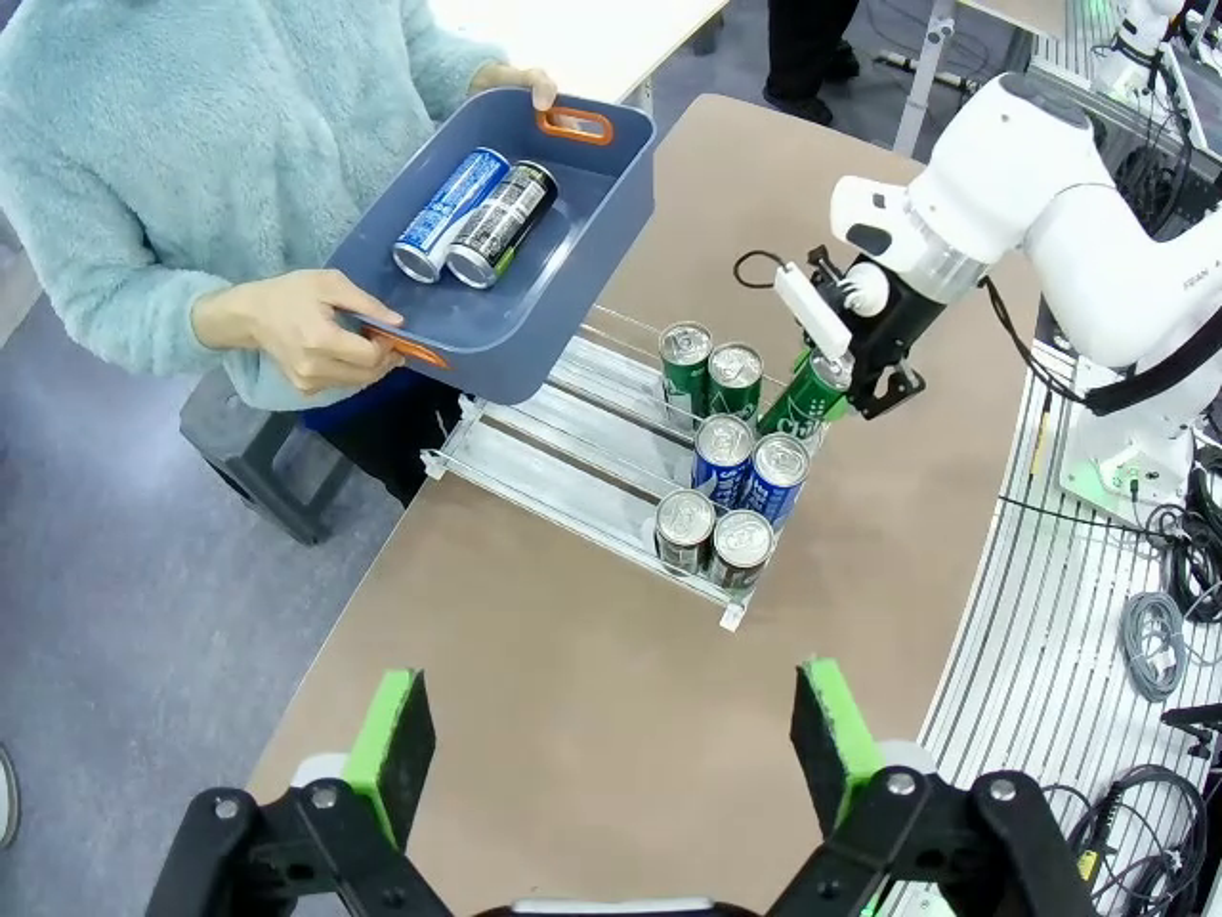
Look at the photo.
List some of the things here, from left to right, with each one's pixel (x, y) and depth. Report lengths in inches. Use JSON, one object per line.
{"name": "gray plastic stool", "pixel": [283, 470], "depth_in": 68.7}
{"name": "blue soda can", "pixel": [422, 249], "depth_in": 21.4}
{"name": "black soda can", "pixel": [491, 237], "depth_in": 21.6}
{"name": "white metal rack", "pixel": [594, 453], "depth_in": 29.5}
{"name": "blue soda can", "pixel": [724, 444], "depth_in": 23.5}
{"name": "blue soda can", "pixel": [778, 476], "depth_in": 22.8}

